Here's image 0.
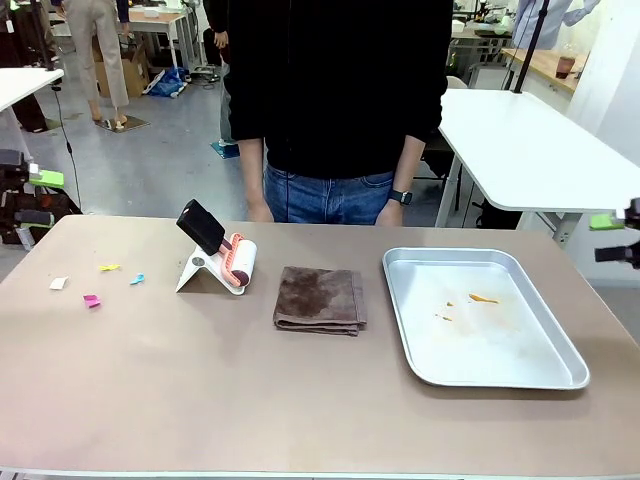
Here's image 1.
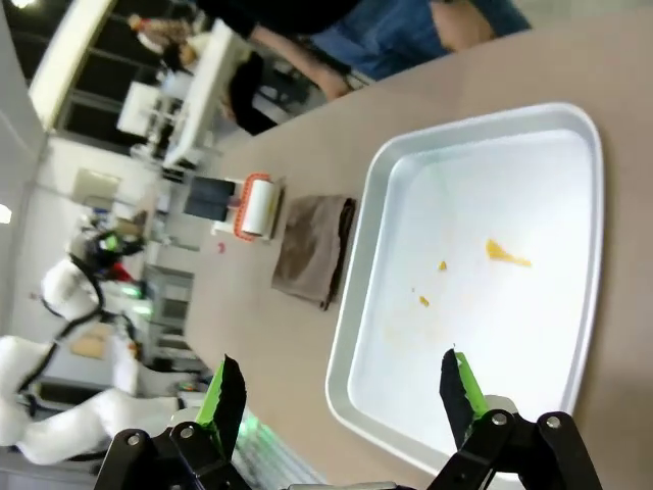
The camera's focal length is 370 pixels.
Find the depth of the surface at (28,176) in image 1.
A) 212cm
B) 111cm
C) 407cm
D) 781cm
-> C
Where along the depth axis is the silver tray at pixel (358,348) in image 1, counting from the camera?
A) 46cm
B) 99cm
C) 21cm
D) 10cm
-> A
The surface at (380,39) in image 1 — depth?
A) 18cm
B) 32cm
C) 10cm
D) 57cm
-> D
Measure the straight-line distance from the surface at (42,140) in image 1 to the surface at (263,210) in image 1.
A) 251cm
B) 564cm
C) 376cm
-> B
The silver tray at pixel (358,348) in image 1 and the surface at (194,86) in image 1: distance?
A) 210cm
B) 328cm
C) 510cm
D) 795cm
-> A
